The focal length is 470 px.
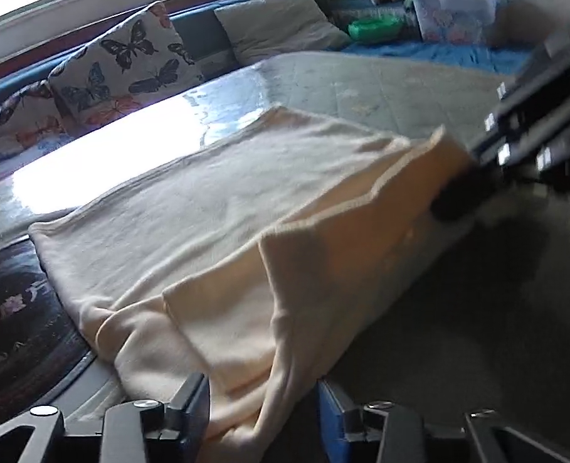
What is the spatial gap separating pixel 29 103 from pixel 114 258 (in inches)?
65.50

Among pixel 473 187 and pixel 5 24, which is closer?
pixel 473 187

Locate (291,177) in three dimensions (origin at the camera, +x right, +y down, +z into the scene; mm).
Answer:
(5, -41, 354)

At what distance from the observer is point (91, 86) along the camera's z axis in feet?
5.73

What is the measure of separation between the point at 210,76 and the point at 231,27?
28.0 centimetres

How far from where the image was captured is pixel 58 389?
224mm

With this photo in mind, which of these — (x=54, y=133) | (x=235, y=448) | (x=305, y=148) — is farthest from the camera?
(x=54, y=133)

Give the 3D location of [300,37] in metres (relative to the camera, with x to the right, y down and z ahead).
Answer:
(0.082, -0.980, 2.228)

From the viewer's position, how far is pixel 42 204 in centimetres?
44.8

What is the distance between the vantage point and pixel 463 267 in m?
0.25

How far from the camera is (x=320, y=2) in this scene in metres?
2.46

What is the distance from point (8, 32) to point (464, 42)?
93.44 inches

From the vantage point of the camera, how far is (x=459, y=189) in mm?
212

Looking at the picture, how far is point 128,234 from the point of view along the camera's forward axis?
1.101 feet

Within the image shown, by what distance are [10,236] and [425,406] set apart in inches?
15.82

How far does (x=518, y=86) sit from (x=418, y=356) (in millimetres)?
144

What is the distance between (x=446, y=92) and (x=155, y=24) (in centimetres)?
174.7

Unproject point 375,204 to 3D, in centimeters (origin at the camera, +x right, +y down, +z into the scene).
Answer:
(3.9, -1.2, 20.2)

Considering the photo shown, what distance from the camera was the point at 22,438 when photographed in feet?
0.27

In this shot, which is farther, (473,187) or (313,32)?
(313,32)

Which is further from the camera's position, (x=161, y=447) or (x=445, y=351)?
(x=445, y=351)

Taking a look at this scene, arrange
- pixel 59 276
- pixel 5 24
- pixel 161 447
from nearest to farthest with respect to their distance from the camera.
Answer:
pixel 161 447 < pixel 59 276 < pixel 5 24

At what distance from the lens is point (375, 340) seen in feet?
0.71
